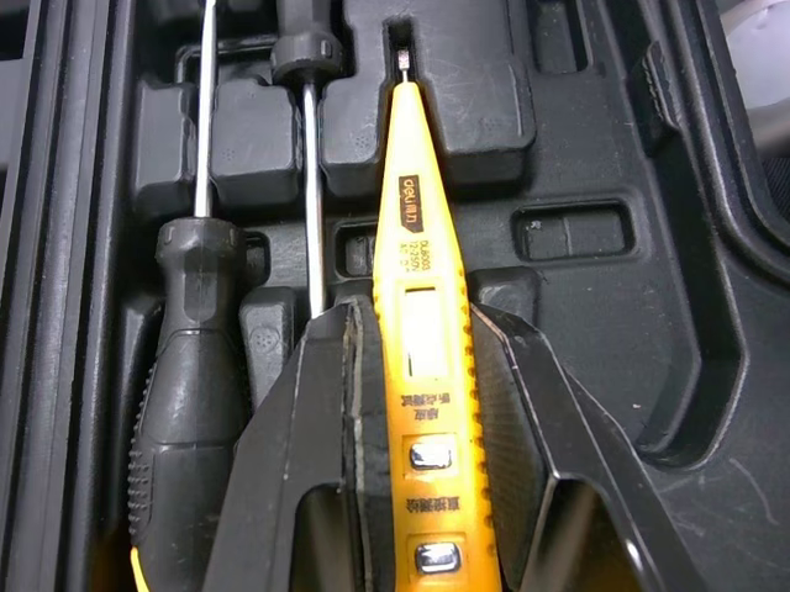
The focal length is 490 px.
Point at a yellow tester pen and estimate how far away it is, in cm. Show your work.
Pixel: (414, 221)
Edges: (381, 326), (469, 319)
Span in the image = √((469 - 381)² + (326 - 319)²) = 88 px
Physical span ≈ 1.7 cm
Distance = focal length × physical span / span in the image = 490 × 1.7 / 88 = 9.5 cm
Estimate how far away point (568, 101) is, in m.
0.117
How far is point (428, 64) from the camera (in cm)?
10.9
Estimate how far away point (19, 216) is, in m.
0.101
